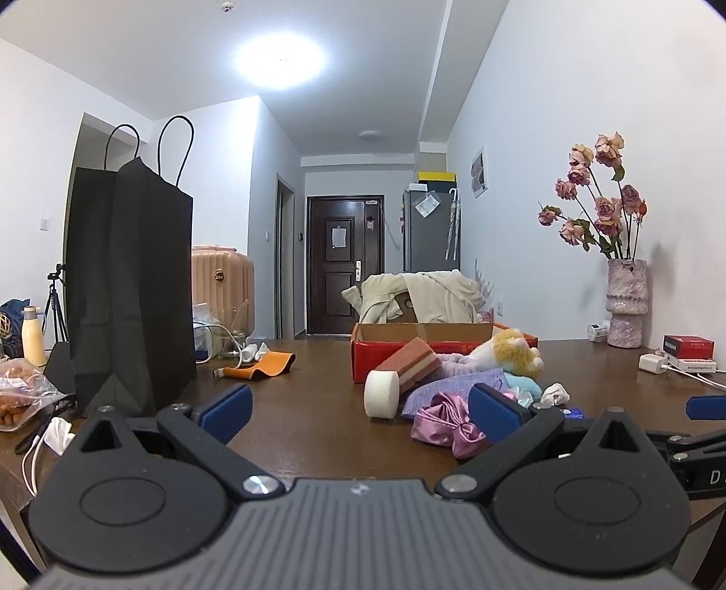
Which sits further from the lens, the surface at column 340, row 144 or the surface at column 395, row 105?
the surface at column 340, row 144
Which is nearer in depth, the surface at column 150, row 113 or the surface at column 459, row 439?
the surface at column 459, row 439
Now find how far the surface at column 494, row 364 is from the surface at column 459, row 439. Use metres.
0.23 m
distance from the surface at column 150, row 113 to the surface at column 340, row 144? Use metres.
2.49 m
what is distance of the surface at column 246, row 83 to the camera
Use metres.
2.53 m
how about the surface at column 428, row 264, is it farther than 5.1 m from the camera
no
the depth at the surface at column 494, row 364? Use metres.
0.48 m
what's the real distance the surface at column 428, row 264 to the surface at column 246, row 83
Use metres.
2.52 m
